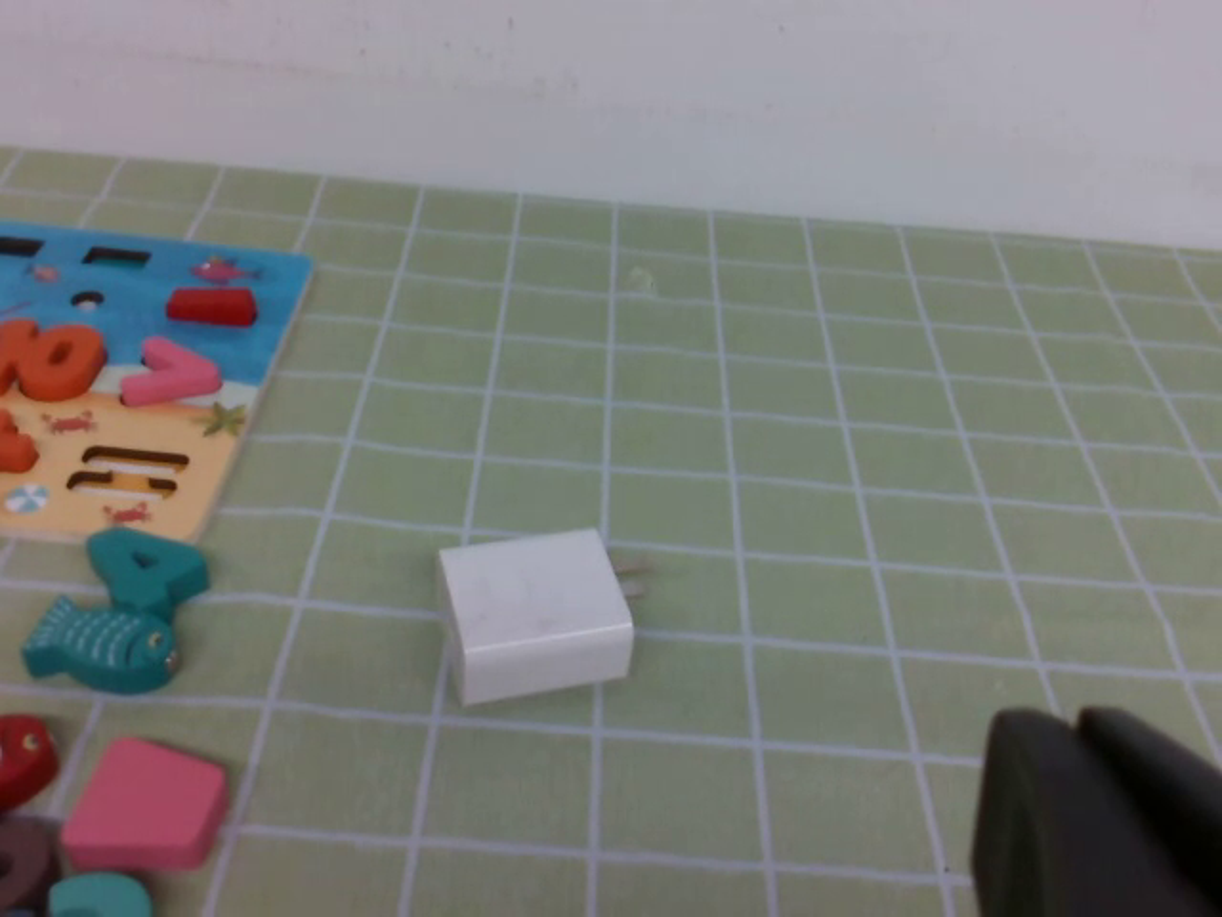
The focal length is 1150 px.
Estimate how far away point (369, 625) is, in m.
0.31
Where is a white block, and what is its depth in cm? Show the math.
Location: (537, 612)
Opposite edges: (447, 628), (624, 599)
Size in pixels = √((624 - 447)² + (628 - 599)²) = 179 px
Physical size ≈ 4.6 cm
Depth = focal length · physical size / size in pixels = 1150 · 4.6 / 179 = 29.6 cm
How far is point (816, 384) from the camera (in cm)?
40.7
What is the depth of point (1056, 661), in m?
0.33
